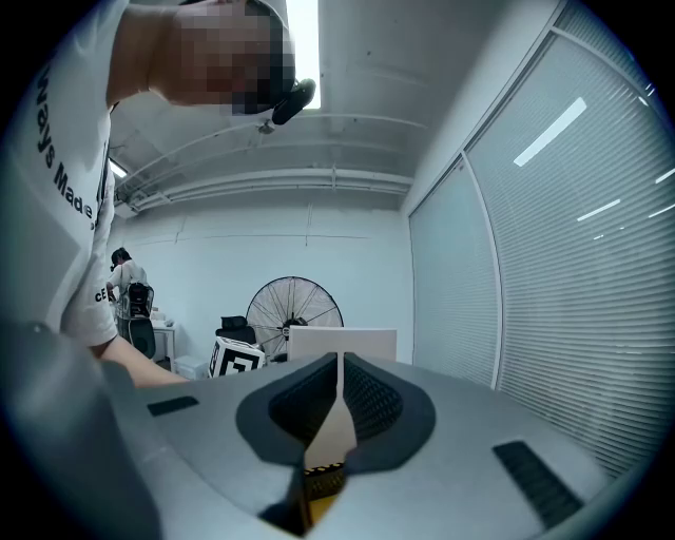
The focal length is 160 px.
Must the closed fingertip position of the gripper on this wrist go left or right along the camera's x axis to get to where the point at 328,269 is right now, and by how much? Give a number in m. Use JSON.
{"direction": "left", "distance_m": 0.127}

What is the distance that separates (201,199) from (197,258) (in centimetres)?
128.5

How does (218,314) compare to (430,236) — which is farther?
(218,314)

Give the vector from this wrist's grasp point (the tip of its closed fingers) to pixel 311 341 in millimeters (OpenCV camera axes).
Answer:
(-41, 76, 164)

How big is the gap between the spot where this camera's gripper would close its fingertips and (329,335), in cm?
18.4

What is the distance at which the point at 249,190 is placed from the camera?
79.25 inches

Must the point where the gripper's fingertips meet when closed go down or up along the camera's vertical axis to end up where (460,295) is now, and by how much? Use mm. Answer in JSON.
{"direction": "down", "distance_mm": 154}

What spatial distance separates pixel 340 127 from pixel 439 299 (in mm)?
2619

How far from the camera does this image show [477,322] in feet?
2.845

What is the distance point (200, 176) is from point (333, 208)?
2780 mm

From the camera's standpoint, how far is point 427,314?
5.004 feet

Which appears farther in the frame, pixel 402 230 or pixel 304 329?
pixel 402 230

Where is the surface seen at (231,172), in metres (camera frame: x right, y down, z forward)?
(-1.926, -1.755, 2.291)

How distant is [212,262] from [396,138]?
3.536 metres

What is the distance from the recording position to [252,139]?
1947 mm

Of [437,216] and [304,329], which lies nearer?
[304,329]

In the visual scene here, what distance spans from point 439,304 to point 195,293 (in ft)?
10.820

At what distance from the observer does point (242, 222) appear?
2.308m

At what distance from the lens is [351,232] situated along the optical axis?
7.533 ft

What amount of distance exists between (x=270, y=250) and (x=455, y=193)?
90.50 inches

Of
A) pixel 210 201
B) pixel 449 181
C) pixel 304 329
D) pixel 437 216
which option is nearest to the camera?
pixel 304 329

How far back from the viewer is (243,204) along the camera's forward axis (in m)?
2.394

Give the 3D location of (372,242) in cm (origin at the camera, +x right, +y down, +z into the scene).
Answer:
(49.9, -40.1, 225.7)

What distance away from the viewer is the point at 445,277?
128.3cm

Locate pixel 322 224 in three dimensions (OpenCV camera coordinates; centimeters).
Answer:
(-24.2, -68.3, 232.3)

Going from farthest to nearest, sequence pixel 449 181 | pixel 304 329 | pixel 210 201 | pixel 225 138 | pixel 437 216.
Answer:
pixel 210 201, pixel 225 138, pixel 437 216, pixel 449 181, pixel 304 329

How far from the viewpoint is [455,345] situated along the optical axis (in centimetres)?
105.4
